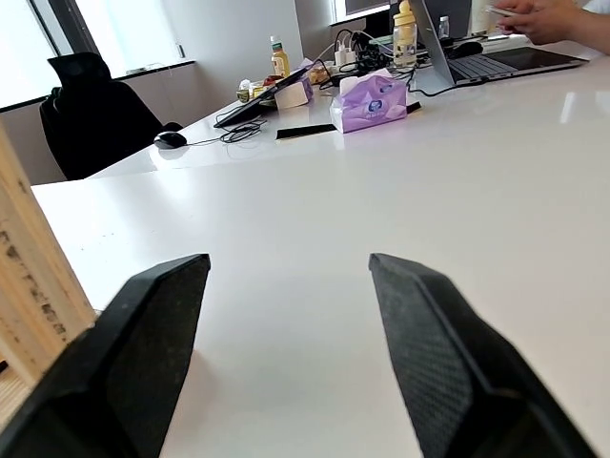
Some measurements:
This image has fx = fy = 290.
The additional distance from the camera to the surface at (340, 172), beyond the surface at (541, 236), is 184 millimeters.
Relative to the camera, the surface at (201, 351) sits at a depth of 202 millimeters.
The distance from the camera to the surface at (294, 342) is 190 millimeters.
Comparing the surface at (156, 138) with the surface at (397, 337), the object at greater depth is the surface at (156, 138).
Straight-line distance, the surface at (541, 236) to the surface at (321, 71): 1130 millimeters.
